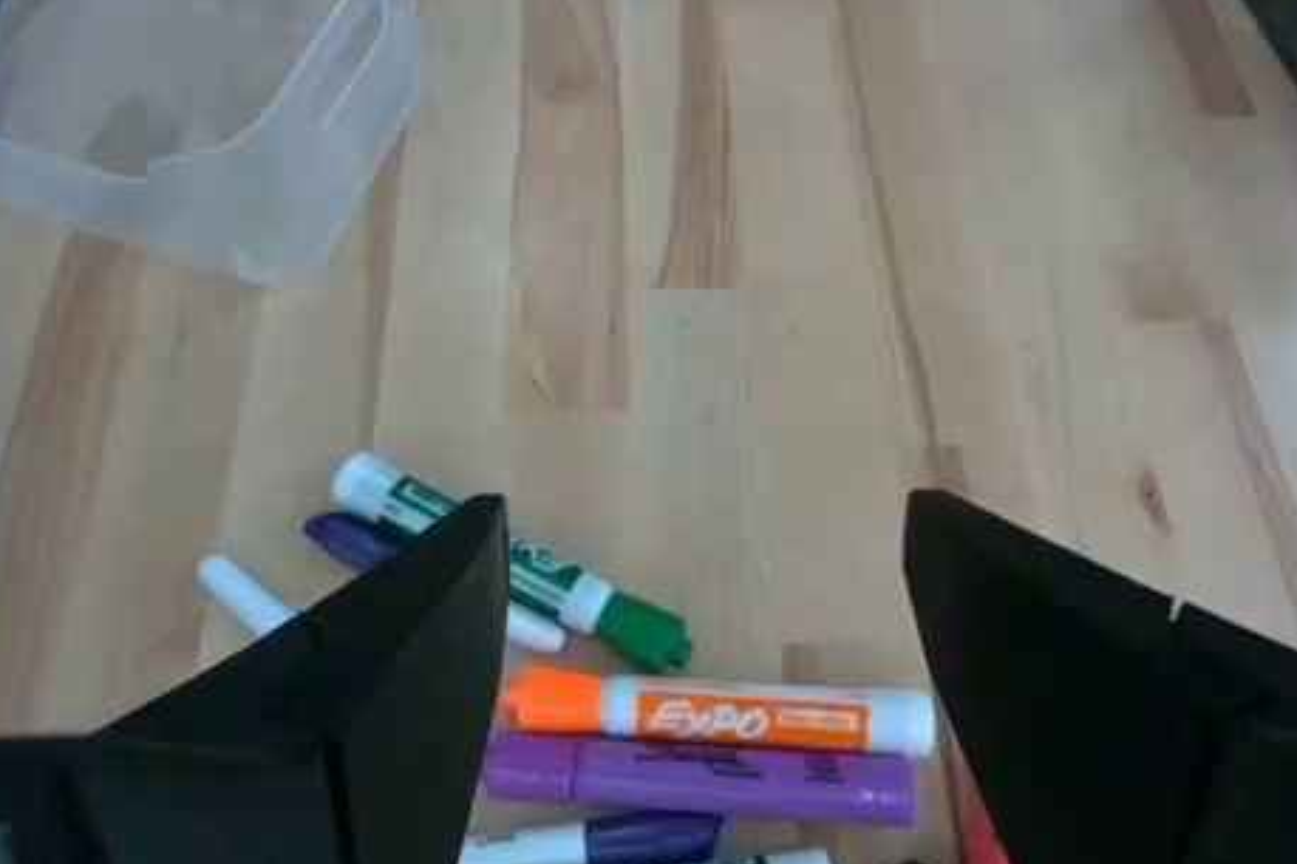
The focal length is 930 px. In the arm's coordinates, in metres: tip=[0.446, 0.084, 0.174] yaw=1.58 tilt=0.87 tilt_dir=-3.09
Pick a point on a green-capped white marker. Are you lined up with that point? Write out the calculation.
Green-capped white marker: at (378, 491)
Going straight down, the gripper lands at: (706, 742)
Offset right in the picture ≈ -0.099 m
Offset up in the picture ≈ 0.072 m
Picture right, in the arm's axes = (cos(yaw), sin(yaw)) = (cos(1.58), sin(1.58)) = (-0.009, 1.000)
Picture up, in the arm's axes = (-sin(yaw), cos(yaw)) = (-1.000, -0.009)
Move = offset right × picture right + offset up × picture up = -0.099 × (-0.009, 1.000) + 0.072 × (-1.000, -0.009) = (-0.071, -0.100) m
Goal = tip + move = (0.446, 0.084) + (-0.071, -0.100) = (0.375, -0.016) m
Length of the move = √((-0.071)² + (-0.100)²) = 0.123 m
Lined up (within 0.02 m)? 0.123 ≥ 0.02, so no
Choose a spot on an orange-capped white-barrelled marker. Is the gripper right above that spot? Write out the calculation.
Orange-capped white-barrelled marker: at (562, 701)
Going straight down, the gripper lands at: (706, 742)
Offset right in the picture ≈ -0.041 m
Offset up in the picture ≈ 0.010 m
Picture right, in the arm's axes = (cos(yaw), sin(yaw)) = (cos(1.58), sin(1.58)) = (-0.009, 1.000)
Picture up, in the arm's axes = (-sin(yaw), cos(yaw)) = (-1.000, -0.009)
Move = offset right × picture right + offset up × picture up = -0.041 × (-0.009, 1.000) + 0.010 × (-1.000, -0.009) = (-0.010, -0.041) m
Goal = tip + move = (0.446, 0.084) + (-0.010, -0.041) = (0.436, 0.043) m
Length of the move = √((-0.010)² + (-0.041)²) = 0.042 m
Lined up (within 0.02 m)? 0.042 ≥ 0.02, so no
